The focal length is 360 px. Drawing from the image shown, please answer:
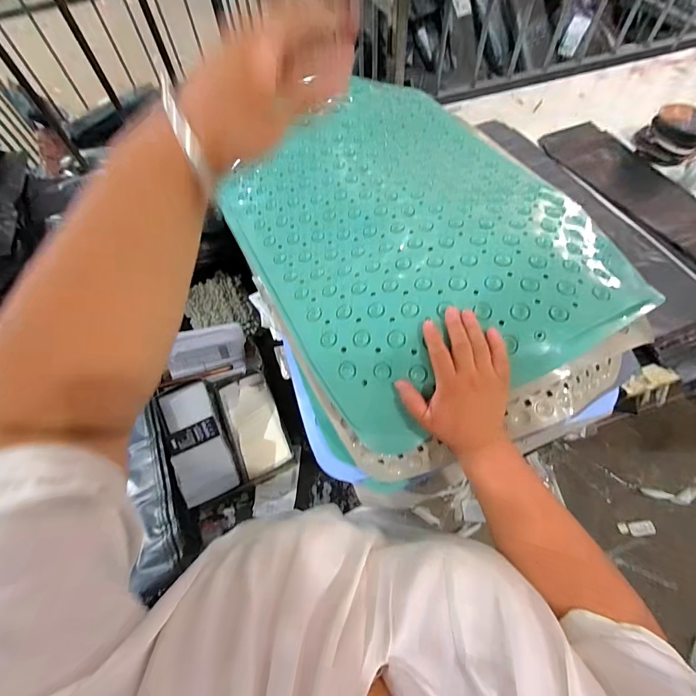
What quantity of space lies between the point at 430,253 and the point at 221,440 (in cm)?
47.5

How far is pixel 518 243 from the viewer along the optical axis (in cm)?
48.6

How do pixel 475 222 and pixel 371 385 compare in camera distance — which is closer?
pixel 371 385

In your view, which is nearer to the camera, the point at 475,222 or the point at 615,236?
the point at 475,222

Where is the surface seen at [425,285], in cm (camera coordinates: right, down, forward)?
(10.1, -8.2, 46.7)

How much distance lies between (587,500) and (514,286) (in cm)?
129.2

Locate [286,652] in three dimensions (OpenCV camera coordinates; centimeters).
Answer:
(-3.4, 16.9, 19.9)

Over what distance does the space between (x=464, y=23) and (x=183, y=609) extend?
211.0 cm

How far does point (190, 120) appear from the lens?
0.680 feet

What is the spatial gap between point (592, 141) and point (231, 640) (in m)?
1.546

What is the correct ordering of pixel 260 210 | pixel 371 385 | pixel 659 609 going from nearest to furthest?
pixel 371 385
pixel 260 210
pixel 659 609

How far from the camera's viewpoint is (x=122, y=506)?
9.04 inches

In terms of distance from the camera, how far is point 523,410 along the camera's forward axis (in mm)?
450

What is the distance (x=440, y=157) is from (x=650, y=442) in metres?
1.482

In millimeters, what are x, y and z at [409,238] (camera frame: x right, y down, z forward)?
(91, -161, 528)

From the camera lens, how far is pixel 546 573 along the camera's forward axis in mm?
355

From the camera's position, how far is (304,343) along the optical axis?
47.9 centimetres

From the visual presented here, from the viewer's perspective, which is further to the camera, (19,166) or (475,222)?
(19,166)

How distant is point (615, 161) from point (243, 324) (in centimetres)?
123.5

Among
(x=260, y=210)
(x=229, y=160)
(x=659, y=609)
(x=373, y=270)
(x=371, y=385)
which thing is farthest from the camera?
(x=659, y=609)

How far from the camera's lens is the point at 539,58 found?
58.96 inches

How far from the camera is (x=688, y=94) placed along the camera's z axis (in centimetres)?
145.8

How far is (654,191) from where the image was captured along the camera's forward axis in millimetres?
1066
